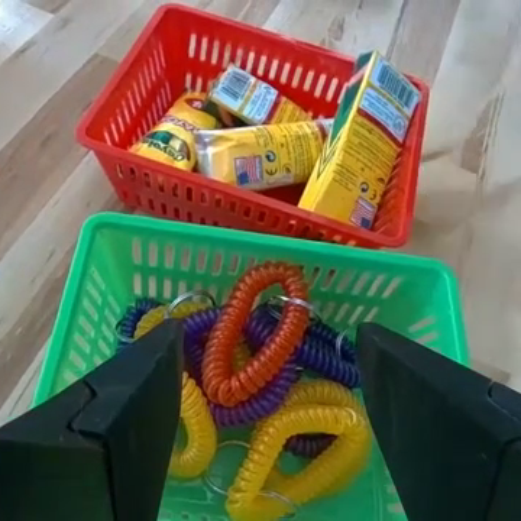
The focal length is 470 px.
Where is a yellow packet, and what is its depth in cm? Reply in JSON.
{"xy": [258, 158], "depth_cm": 22.4}
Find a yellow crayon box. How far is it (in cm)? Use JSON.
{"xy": [355, 165], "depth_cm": 22.4}
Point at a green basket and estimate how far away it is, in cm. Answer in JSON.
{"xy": [142, 258], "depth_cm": 20.4}
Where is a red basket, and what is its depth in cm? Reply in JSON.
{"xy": [190, 42], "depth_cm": 26.9}
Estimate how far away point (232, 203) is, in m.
0.215
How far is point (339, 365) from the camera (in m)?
0.198
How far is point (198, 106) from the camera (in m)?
0.257
